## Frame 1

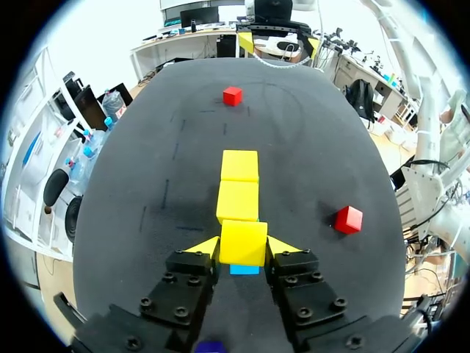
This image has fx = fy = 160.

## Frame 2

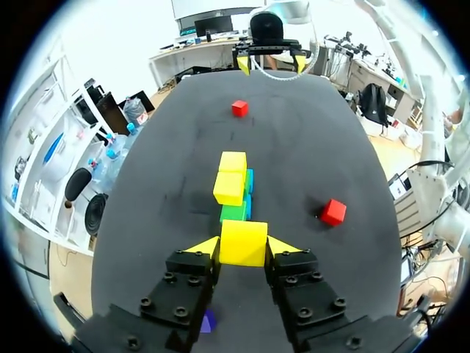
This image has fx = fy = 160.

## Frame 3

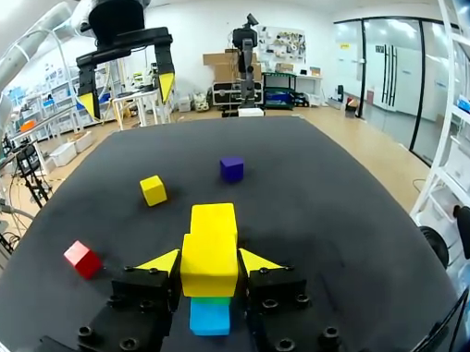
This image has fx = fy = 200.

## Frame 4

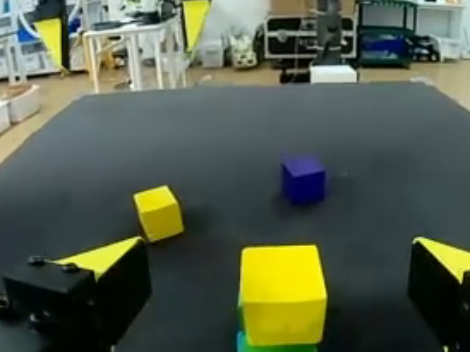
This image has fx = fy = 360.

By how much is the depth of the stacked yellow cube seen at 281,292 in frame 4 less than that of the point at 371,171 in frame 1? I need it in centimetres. 12.4
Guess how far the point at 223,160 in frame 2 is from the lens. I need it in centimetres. 19.4
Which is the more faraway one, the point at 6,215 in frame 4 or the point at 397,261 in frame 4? point at 6,215 in frame 4
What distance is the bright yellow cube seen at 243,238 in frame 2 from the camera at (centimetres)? 9.7
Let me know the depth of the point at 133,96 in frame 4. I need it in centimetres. 62.2
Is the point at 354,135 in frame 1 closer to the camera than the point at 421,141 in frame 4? yes
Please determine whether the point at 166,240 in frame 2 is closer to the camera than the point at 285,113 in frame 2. yes
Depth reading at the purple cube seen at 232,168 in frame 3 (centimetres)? 31.1
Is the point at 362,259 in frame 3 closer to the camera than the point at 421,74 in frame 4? yes
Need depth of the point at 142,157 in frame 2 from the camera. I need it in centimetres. 33.4
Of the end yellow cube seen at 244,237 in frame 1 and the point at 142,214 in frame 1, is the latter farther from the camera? yes
